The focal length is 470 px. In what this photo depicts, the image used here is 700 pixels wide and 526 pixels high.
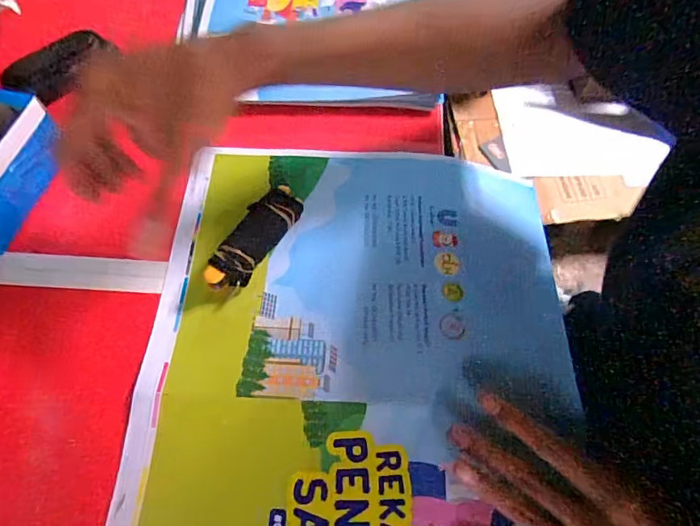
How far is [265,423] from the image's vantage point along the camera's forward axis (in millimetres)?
318

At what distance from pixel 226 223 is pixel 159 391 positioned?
142mm

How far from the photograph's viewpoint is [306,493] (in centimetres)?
30.3

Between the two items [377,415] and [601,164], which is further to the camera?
[601,164]

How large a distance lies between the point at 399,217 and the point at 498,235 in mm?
88

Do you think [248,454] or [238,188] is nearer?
[248,454]

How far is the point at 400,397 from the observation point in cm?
32.7

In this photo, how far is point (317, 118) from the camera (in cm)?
44.9

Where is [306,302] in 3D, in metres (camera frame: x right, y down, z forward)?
(-0.034, 0.030, 0.363)

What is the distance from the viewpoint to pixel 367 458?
1.026 feet

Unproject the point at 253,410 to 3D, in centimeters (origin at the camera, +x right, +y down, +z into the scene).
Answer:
(-6.5, 9.9, 32.1)

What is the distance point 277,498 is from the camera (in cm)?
30.2

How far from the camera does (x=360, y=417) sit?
322 millimetres

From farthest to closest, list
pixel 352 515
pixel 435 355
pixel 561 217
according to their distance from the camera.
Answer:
pixel 561 217 > pixel 435 355 > pixel 352 515

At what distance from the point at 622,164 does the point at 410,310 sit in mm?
1073

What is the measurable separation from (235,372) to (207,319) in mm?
48

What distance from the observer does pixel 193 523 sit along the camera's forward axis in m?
0.29

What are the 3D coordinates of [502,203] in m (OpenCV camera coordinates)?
(0.137, -0.053, 0.427)

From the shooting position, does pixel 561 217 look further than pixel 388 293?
Yes

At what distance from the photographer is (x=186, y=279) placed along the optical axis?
37.2 centimetres

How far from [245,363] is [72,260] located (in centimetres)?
16.6

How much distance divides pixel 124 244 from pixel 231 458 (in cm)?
18.6

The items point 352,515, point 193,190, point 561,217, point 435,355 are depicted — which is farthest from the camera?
point 561,217
